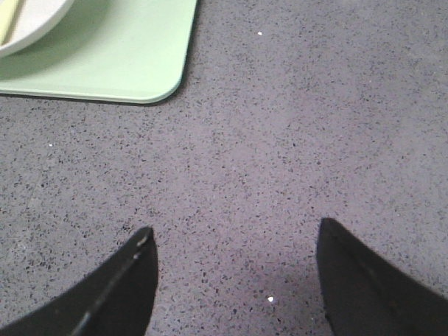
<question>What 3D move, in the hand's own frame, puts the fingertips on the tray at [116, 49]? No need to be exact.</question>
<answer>left by 127 mm; up by 37 mm; forward by 294 mm</answer>
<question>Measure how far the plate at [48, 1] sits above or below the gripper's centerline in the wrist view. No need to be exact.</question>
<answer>up by 84 mm</answer>
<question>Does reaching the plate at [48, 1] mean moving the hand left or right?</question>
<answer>left</answer>
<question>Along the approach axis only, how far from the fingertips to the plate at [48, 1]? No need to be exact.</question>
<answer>342 mm</answer>
